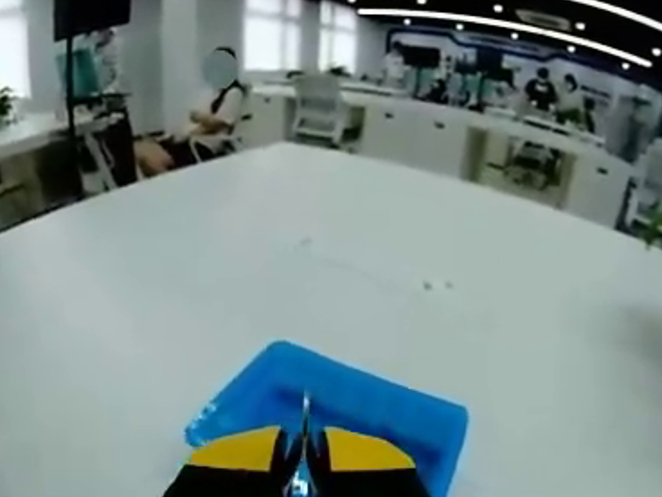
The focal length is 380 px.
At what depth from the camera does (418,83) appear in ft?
16.827

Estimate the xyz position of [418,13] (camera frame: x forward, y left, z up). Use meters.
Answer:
(5.079, -1.453, 3.676)

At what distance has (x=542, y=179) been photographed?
3.790 metres

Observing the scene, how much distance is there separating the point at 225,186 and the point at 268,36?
206.22 inches

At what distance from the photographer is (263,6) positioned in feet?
15.607

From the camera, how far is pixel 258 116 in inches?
123.13

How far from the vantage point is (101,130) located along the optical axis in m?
1.981

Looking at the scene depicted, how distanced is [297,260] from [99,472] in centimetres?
37.8

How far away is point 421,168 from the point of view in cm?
263.7

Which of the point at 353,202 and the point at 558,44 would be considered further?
the point at 558,44

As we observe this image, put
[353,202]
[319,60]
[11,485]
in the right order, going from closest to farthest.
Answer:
[11,485] → [353,202] → [319,60]

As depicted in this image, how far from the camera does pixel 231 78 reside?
2.163 meters

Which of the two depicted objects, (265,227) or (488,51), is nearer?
(265,227)

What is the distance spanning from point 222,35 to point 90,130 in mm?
2600

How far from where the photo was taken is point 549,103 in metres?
4.197

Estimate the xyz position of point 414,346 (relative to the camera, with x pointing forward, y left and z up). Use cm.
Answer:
(39.4, -9.1, -10.5)

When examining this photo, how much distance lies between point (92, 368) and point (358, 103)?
276.5cm

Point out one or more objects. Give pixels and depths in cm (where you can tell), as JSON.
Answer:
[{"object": "container", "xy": [411, 418], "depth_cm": 27.1}, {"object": "tweezers", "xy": [306, 415]}]
